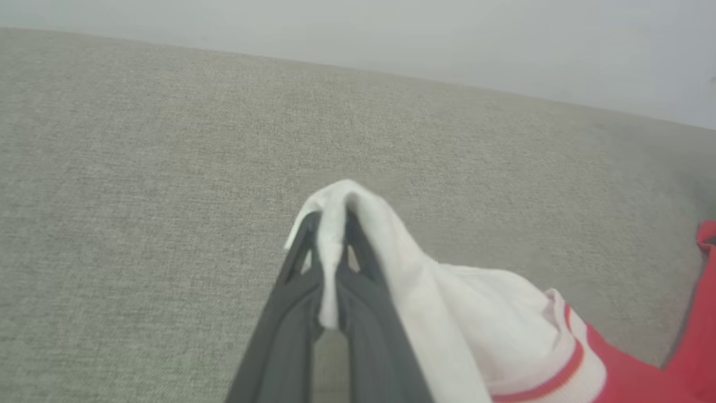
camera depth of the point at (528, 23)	53.6 centimetres
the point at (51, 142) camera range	20.6 centimetres
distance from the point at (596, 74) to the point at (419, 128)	47.7 centimetres
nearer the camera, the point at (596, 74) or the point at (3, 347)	the point at (3, 347)
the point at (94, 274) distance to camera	15.7 centimetres
